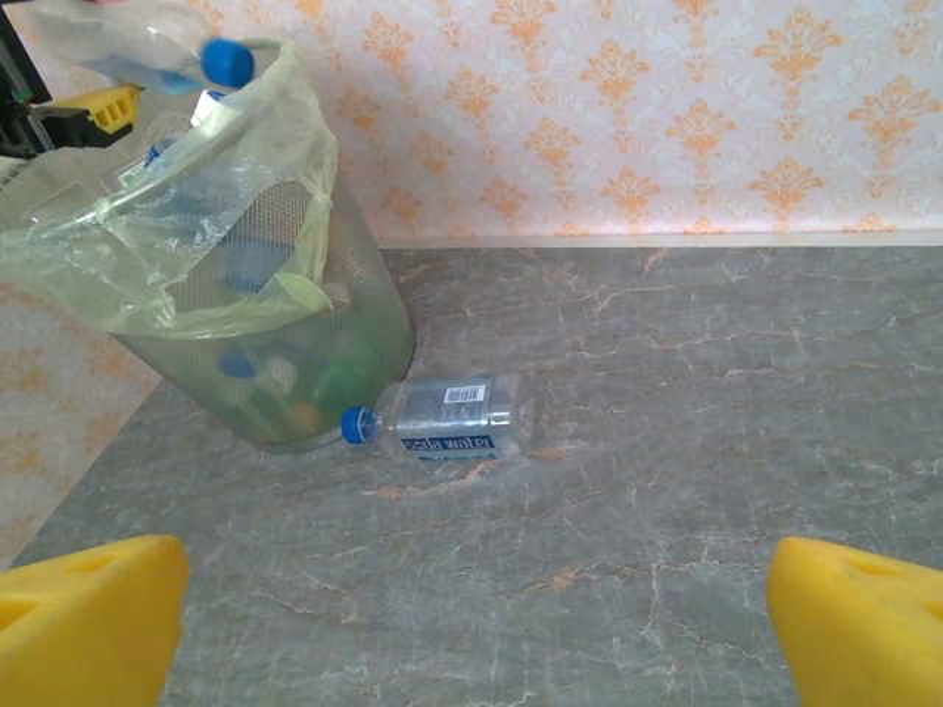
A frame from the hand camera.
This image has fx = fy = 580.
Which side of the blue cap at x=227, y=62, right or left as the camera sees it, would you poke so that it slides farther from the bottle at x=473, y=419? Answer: right
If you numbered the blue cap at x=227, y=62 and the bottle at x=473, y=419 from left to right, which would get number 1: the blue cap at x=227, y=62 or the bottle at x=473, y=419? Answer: the blue cap
